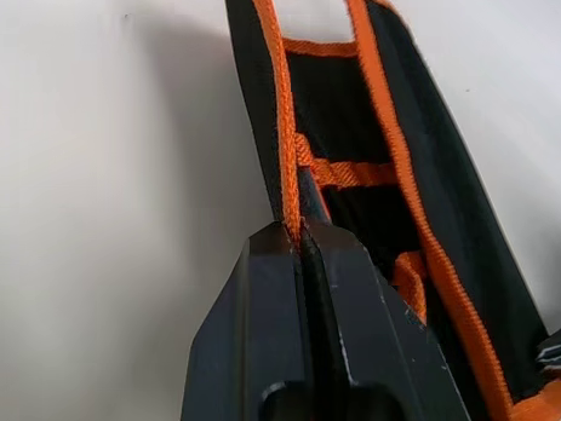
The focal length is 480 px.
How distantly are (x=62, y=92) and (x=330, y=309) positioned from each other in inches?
4.64

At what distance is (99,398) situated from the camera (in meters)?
0.110

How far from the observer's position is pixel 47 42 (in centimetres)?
14.9

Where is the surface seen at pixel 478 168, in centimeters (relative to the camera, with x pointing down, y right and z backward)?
(-1.9, 8.8, -21.8)

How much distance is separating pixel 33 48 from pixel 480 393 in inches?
6.97

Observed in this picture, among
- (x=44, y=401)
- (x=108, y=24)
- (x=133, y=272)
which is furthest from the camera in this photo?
(x=108, y=24)

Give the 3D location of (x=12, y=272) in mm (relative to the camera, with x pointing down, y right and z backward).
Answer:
(15, -66, -114)

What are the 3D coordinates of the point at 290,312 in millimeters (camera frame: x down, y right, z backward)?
(14, 1, -66)

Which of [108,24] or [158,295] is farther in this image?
[108,24]

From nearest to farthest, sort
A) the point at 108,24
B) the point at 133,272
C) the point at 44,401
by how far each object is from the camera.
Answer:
1. the point at 44,401
2. the point at 133,272
3. the point at 108,24

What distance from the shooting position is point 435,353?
0.065 meters

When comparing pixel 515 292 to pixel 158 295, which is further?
pixel 515 292

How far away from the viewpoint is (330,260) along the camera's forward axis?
0.242ft

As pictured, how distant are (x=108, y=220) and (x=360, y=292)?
0.282 feet

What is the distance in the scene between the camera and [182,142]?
0.154 metres

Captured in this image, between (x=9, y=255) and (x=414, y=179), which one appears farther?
(x=414, y=179)

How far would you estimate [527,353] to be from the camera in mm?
163

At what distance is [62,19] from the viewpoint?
15.5 cm

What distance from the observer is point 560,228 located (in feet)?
0.732

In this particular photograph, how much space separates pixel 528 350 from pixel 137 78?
6.29 inches

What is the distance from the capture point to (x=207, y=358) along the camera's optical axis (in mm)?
63

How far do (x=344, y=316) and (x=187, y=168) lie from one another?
97mm

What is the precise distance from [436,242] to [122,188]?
101 millimetres
